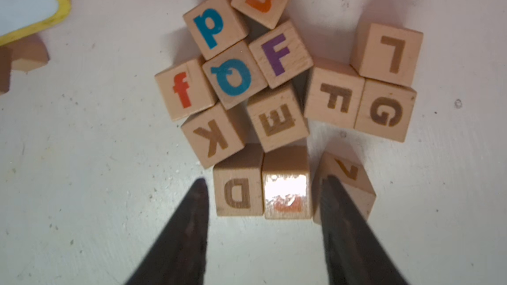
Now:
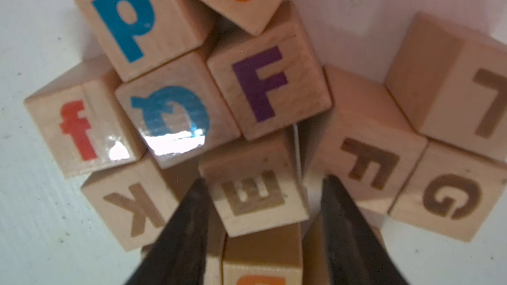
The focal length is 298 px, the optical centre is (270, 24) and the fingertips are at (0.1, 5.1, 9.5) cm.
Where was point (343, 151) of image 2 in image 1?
[322, 92]
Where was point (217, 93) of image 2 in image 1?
[254, 62]
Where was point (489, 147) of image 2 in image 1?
[399, 79]
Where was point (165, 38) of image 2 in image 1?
[228, 34]
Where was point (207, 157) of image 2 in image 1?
[250, 101]
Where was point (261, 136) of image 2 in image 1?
[279, 85]
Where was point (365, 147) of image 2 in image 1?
[333, 87]
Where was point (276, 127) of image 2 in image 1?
[286, 78]
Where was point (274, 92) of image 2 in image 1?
[283, 58]
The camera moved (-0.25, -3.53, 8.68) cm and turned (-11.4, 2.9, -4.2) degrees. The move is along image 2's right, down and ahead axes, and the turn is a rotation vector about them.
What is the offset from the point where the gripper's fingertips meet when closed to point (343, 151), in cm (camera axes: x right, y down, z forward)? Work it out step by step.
Same point in image 1: (322, 92)
Lens distortion: small
With the camera's turn undone = (322, 92) rotated by (11.4, -2.9, 4.2) degrees = (303, 34)
Parallax in y = 34 − 151 = -117 px
Pixels from centre = 34 − 24 = 10 px
Depth = (focal length × move down − pixels from centre × move ahead) ÷ parallax = (298 × (-3.53) − 10 × 8.68) ÷ (-117) = (-1051.94 − 86.8) ÷ (-117) = -1138.74 ÷ (-117) = 9.7 cm
Right of the camera ≈ 2.4 cm
Down from the camera ≈ 3.9 cm
From the fingertips = (right, down, depth) − fingertips = (2.4, 3.9, 9.7) − (0.1, 5.1, 9.5) = (2.3, -1.2, 0.2) cm
Between the fingers? maybe
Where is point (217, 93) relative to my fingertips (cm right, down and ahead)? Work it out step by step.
Same point in image 1: (254, 62)
Lens distortion: small
With the camera's turn undone = (254, 62) rotated by (11.4, -2.9, 4.2) degrees = (238, 1)
Parallax in y = 1 − 93 = -92 px
Pixels from centre = 1 − 24 = -23 px
Depth = (focal length × move down − pixels from centre × move ahead) ÷ parallax = (298 × (-3.53) − (-23) × 8.68) ÷ (-92) = (-1051.94 − (-199.64)) ÷ (-92) = -852.3 ÷ (-92) = 9.3 cm
Right of the camera = (x − centre x) × depth ÷ focal length = (217 − 270) × 9.3 ÷ 298 = -1.7 cm
Down from the camera = (y − centre y) × depth ÷ focal length = (93 − 24) × 9.3 ÷ 298 = 2.2 cm
From the fingertips = (right, down, depth) − fingertips = (-1.7, 2.2, 9.3) − (0.1, 5.1, 9.5) = (-1.8, -2.9, -0.2) cm
Between the fingers? no
